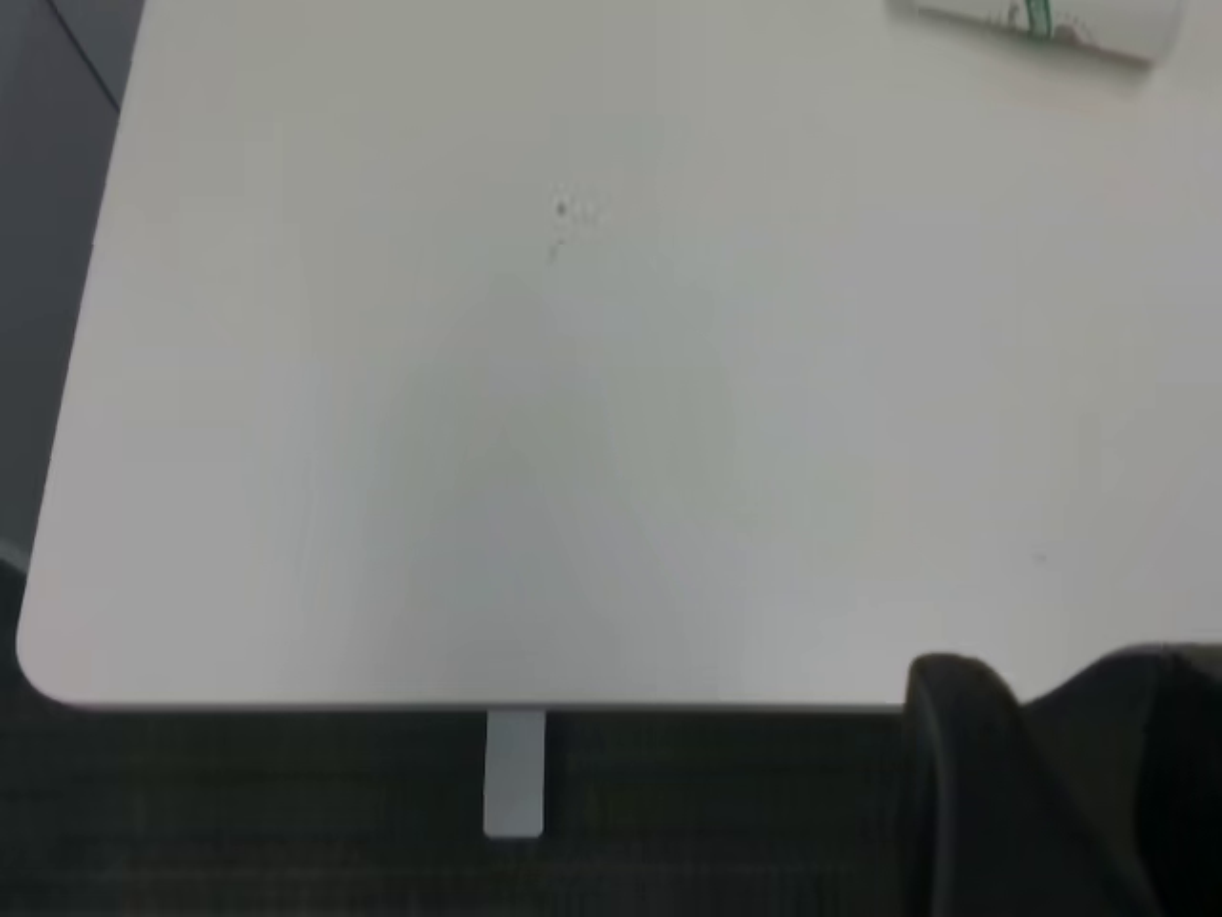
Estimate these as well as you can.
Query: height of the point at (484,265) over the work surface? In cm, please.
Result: Its height is 0.0 cm.
